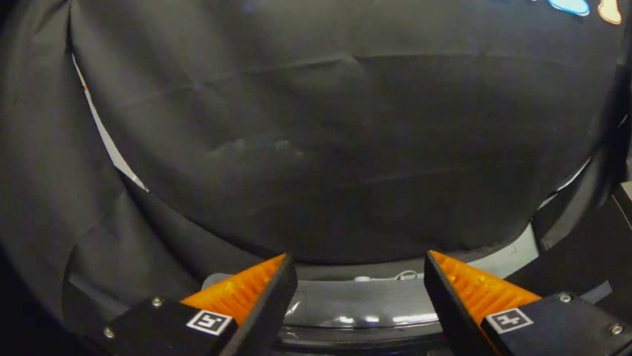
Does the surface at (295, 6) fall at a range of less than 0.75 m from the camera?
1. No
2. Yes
2
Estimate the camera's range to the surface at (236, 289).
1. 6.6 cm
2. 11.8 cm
2
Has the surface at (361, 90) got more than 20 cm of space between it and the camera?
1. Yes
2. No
1
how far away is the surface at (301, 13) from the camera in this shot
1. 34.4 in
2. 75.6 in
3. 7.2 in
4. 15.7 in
4
